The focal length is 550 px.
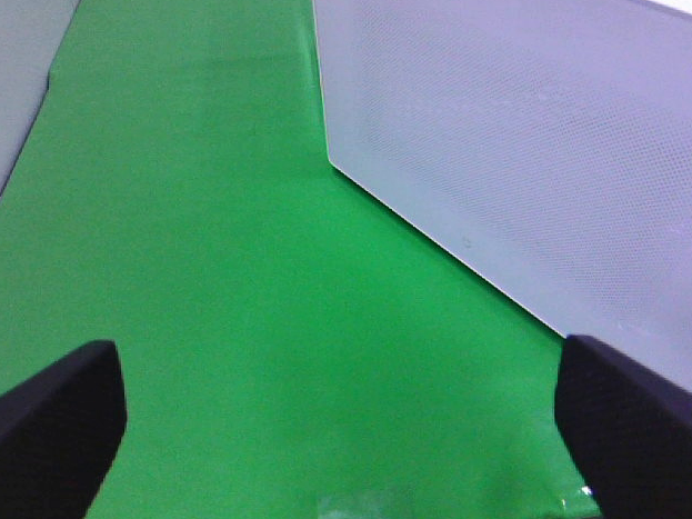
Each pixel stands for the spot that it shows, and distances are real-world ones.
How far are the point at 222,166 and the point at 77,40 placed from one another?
1.231ft

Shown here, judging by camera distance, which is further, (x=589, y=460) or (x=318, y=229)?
(x=318, y=229)

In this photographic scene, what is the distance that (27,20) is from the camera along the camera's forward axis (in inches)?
26.18

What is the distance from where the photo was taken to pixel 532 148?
13.07 inches

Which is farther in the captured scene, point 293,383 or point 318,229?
point 318,229

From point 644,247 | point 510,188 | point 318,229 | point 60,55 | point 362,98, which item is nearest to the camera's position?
point 644,247

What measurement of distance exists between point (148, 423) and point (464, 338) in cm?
24.0

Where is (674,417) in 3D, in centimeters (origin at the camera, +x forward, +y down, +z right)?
(8.6, 2.4, 5.0)

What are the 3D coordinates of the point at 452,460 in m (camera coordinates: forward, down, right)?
(0.368, 0.131, 0.070)

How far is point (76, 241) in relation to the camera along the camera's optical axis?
1.696ft

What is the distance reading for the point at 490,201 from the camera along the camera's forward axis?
39.0 cm

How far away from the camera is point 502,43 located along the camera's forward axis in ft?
1.01

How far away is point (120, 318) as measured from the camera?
458 mm

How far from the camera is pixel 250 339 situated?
0.44 meters

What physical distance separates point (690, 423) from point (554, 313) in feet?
1.10

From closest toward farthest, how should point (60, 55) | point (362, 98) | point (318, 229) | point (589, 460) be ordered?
point (589, 460) < point (362, 98) < point (318, 229) < point (60, 55)

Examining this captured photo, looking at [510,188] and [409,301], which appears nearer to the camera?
[510,188]

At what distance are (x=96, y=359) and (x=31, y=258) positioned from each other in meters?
0.47

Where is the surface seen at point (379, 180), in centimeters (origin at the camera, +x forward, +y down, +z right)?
(49.4, -7.2, 3.0)

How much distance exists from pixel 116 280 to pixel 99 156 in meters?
0.18

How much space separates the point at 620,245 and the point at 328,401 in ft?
0.72

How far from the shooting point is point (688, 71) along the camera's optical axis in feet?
0.79

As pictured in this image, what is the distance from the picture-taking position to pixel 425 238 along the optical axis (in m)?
0.49
